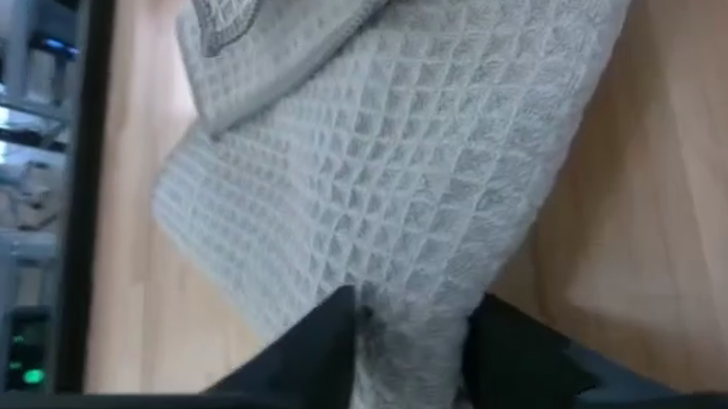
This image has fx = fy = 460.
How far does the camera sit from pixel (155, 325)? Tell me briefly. In camera coordinates, pixel (155, 325) has a depth of 8.6 inches.
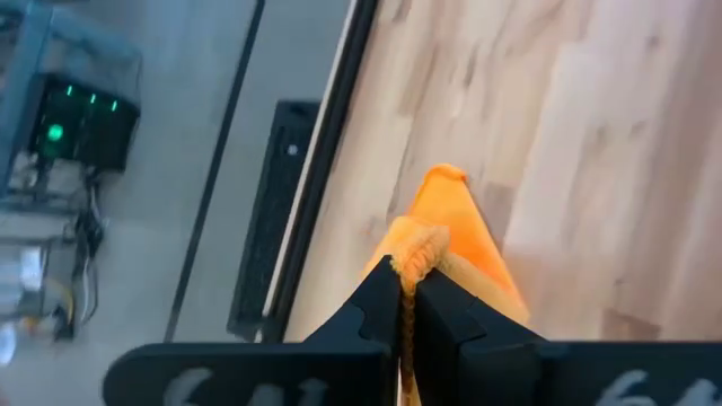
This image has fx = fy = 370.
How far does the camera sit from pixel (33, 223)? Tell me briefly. In camera coordinates, pixel (33, 223) has a depth of 97.5 inches.
